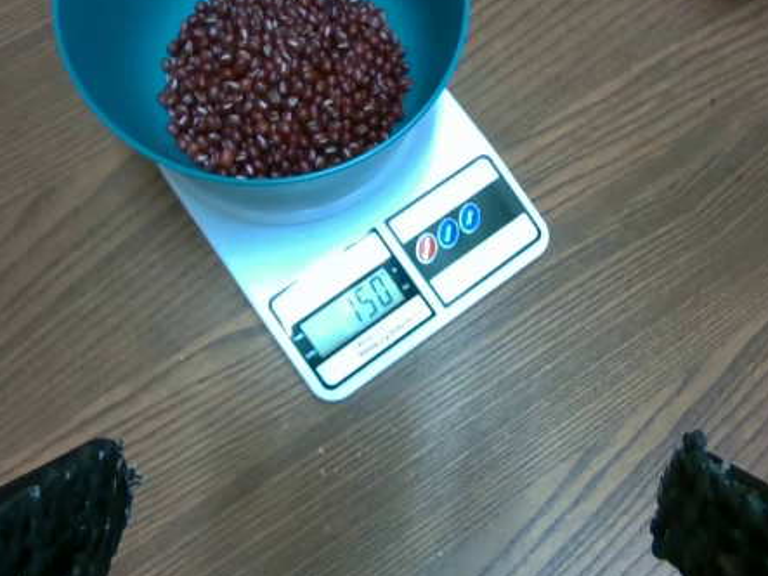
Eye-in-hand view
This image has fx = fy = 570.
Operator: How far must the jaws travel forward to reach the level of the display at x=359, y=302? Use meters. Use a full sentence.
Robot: Depth-wise, along the approach, the display at x=359, y=302 lies in front of the fingers by 0.185 meters.
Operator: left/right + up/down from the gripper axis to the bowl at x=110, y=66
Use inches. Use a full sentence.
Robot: The in-plane displacement from the gripper axis to the bowl at x=110, y=66 amounts to 5.1 inches to the left and 1.8 inches up.
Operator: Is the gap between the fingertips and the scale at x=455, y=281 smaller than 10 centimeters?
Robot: no
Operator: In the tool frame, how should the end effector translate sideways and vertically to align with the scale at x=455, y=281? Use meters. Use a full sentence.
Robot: The alignment correction needed for the scale at x=455, y=281 in the end effector's frame is 0.027 meters to the right and 0.063 meters down.
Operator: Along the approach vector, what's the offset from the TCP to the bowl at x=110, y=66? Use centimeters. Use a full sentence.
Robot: Along the gripper's pointing direction, the bowl at x=110, y=66 lies ahead of the fingertips by 19.0 centimeters.
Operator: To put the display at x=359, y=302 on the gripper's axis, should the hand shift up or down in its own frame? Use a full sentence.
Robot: In the tool frame, the vertical direction toward the display at x=359, y=302 is down.
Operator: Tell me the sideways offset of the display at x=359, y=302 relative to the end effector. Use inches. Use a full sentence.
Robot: For the fingers to line up with the display at x=359, y=302, the hand should shift 0.9 inches to the left.
